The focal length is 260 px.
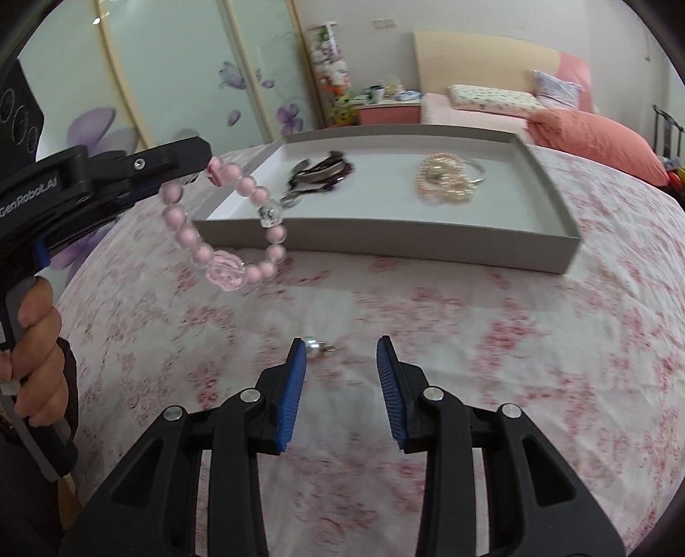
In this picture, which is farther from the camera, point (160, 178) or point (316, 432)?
point (316, 432)

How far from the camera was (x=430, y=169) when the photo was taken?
9.63 inches

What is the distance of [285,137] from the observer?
34.5cm

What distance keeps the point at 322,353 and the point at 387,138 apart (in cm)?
28.0

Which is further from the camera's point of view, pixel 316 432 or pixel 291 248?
pixel 291 248

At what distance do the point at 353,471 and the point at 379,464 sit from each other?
1.3 cm

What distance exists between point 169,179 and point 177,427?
0.337 feet

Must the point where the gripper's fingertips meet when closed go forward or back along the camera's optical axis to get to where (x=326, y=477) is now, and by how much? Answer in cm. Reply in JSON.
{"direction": "back", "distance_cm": 2.8}

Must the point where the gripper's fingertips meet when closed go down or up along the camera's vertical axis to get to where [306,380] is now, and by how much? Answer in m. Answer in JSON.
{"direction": "down", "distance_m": 0.020}

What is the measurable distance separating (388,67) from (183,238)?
7.302 feet

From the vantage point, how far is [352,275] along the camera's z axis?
7.19 inches

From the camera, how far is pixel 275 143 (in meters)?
0.333

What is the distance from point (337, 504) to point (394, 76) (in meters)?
2.315

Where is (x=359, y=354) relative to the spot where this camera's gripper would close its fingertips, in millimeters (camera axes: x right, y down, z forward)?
(9, 6, 14)

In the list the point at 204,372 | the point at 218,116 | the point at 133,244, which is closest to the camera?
the point at 204,372

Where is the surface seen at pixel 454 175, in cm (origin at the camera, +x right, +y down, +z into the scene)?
(10.7, -9.8, 22.2)

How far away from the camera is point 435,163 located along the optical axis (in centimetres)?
24.4

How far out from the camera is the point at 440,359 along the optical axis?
131 millimetres

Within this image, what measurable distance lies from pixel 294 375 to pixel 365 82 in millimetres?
2306

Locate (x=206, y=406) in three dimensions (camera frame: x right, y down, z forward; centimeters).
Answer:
(-8.4, 8.0, 13.6)

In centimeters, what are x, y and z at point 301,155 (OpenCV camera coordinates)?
(-5.8, -17.4, 34.4)

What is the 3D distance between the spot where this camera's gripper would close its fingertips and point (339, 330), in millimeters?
28

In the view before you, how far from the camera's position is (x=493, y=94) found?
1218mm

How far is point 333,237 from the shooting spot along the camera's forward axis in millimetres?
185

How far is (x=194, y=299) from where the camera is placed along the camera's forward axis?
0.659 feet

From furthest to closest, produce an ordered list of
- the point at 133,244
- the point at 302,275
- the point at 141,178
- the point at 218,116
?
the point at 218,116 → the point at 133,244 → the point at 302,275 → the point at 141,178
